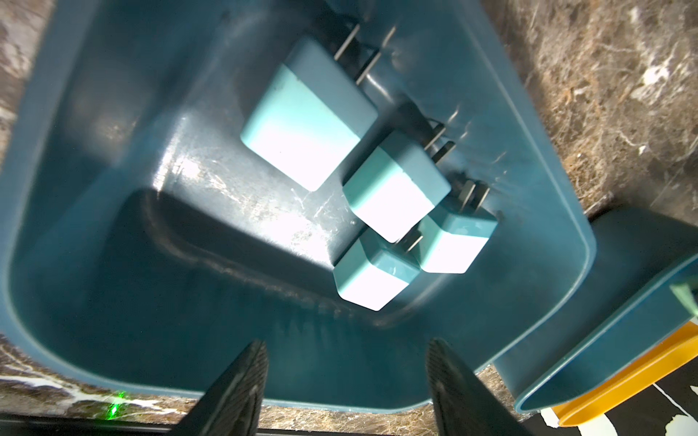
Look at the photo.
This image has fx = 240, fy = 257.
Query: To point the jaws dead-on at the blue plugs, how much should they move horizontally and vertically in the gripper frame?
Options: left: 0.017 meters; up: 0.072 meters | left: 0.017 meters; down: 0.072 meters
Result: left: 0.017 meters; up: 0.072 meters
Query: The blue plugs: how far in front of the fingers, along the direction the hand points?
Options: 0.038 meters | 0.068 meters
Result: 0.038 meters
